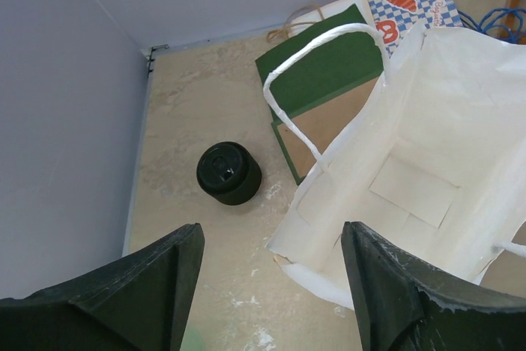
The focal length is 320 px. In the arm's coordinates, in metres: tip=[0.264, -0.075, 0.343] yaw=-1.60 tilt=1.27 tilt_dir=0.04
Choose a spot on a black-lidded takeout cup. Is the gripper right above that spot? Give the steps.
Black-lidded takeout cup: at (228, 173)
Going straight down, the gripper lands at: (332, 290)
Error right in the picture ≈ -0.138 m
Error up in the picture ≈ 0.158 m
Picture right, in the arm's axes = (cos(yaw), sin(yaw)) = (cos(-1.60), sin(-1.60)) = (-0.029, -1.000)
Picture up, in the arm's axes = (-sin(yaw), cos(yaw)) = (1.000, -0.029)
Move = error right × picture right + error up × picture up = -0.138 × (-0.029, -1.000) + 0.158 × (1.000, -0.029) = (0.162, 0.133) m
New position = tip + move = (0.264, -0.075) + (0.162, 0.133) = (0.426, 0.058) m
Distance to move = √(0.162² + 0.133²) = 0.210 m
Lined up (within 0.02 m)? 0.210 ≥ 0.02, so no
